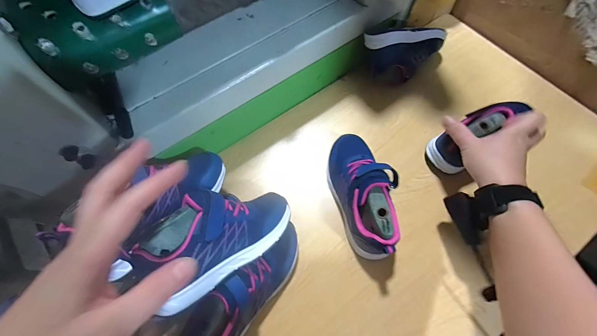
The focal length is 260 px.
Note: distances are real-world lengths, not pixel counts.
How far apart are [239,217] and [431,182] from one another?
323mm

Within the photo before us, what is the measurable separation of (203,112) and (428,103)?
0.415 m

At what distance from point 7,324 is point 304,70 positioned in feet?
1.428

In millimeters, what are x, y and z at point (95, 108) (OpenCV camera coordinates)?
(-263, -77, 339)

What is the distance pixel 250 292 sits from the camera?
31.7cm

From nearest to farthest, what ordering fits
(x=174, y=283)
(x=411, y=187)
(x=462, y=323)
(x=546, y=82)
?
(x=174, y=283) < (x=462, y=323) < (x=411, y=187) < (x=546, y=82)

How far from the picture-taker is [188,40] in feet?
1.355

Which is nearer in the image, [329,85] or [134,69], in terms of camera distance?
[134,69]

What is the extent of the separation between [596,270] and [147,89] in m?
1.478

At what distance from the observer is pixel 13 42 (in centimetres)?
24.1

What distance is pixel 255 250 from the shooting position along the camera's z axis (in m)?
0.313

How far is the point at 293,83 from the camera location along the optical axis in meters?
0.460

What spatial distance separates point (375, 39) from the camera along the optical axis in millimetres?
446

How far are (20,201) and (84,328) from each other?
25.1 centimetres

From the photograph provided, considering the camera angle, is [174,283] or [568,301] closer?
[174,283]

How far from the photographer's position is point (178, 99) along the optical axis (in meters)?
0.371

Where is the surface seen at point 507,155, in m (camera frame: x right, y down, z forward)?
(0.262, -0.015, 0.327)

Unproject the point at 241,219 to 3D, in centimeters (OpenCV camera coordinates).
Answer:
(-7.0, 6.3, 31.8)

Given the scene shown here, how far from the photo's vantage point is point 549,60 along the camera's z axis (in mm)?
512

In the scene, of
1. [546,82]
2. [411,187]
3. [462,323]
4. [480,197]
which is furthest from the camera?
[546,82]

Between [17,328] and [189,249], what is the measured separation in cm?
13.4

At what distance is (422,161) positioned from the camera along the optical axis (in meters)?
0.455

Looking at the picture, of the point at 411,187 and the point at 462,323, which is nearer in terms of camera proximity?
the point at 462,323
